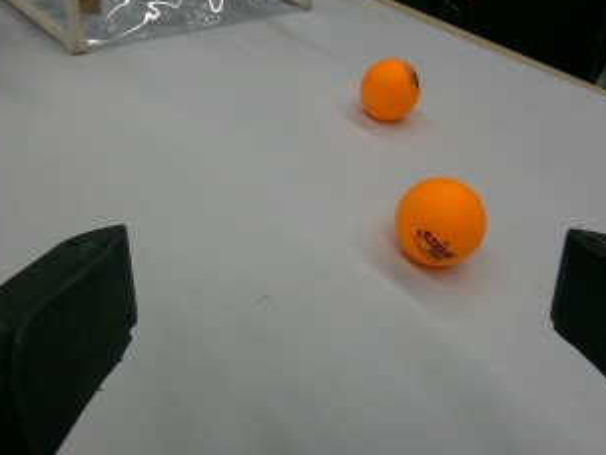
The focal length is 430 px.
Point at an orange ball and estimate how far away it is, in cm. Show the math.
Pixel: (439, 214)
Endpoints: (395, 222), (485, 222)
Size in pixels = 485 - 395 = 90 px
Actual size: about 3.8 cm
Distance = focal length * actual size / size in pixels = 430 * 3.8 / 90 = 18.2 cm
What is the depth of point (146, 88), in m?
0.291
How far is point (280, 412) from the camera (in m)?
0.146
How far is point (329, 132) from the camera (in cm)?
27.9
